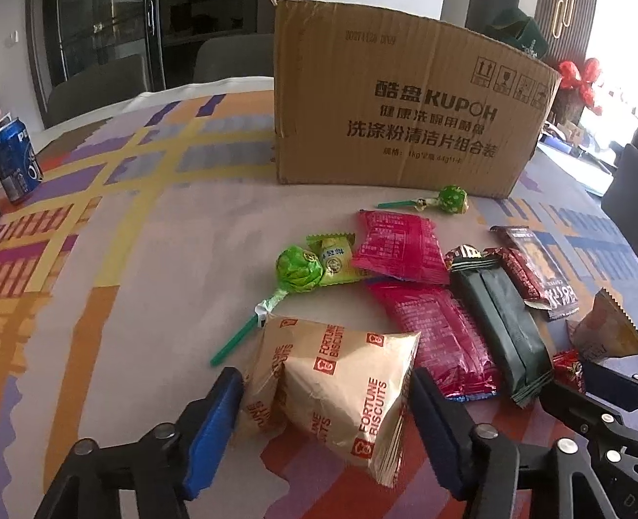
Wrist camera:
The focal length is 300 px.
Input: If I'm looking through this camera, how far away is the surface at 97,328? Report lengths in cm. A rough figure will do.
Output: 14 centimetres.
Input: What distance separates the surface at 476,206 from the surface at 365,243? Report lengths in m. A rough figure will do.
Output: 0.15 metres.
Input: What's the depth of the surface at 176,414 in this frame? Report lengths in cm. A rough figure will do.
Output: 11 centimetres.
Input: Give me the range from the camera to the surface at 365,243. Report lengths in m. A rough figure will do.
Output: 0.17 metres.
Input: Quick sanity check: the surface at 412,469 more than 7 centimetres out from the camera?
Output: Yes.
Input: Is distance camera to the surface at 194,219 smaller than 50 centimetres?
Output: Yes.
